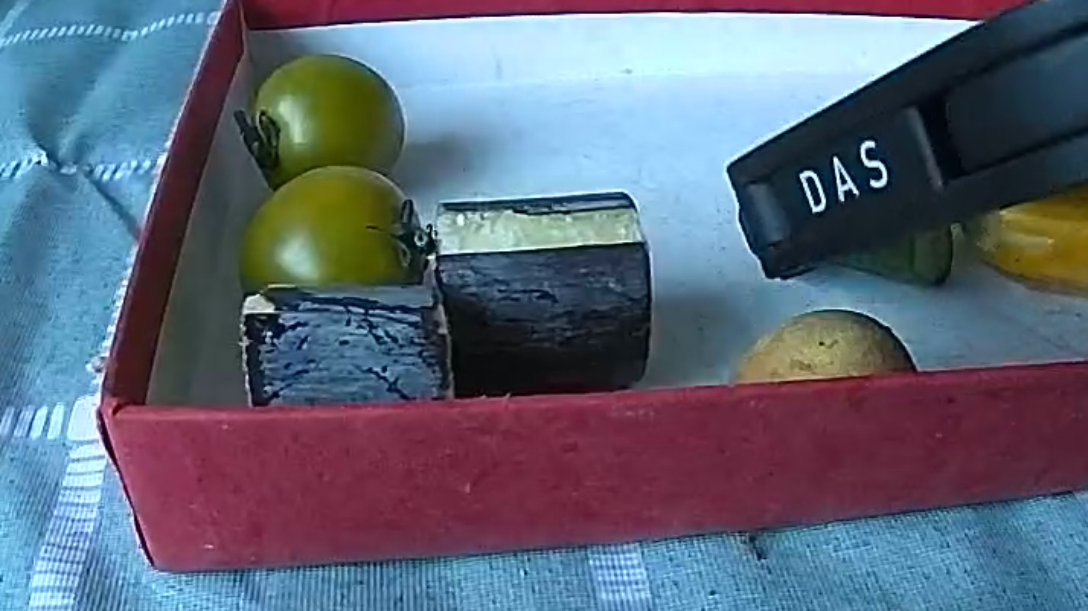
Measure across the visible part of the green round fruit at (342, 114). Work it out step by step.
True size ≈ 3.6 cm
Endpoints: (244, 127), (399, 107)
Size in the image = √((399 − 244)² + (127 − 107)²) = 156 px
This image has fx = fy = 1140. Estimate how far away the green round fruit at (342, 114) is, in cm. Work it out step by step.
Depth = focal length × true size / size in the image = 1140 × 3.6 / 156 = 26.3 cm
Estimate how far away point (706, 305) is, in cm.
23.0
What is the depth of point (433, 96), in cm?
30.8
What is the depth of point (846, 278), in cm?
23.9
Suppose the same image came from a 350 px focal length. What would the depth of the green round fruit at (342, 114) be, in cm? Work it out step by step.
Depth = focal length × true size / size in the image = 350 × 3.6 / 156 = 8.1 cm
